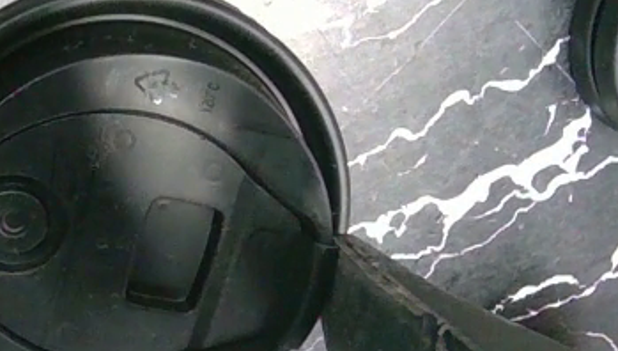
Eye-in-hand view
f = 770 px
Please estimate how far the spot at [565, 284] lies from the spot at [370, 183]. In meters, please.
0.098
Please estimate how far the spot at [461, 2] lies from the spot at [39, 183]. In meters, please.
0.187
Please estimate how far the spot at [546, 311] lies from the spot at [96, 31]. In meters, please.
0.257
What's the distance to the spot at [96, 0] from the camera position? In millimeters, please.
129
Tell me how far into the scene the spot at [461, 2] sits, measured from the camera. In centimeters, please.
27.2
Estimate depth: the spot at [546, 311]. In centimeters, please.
33.4
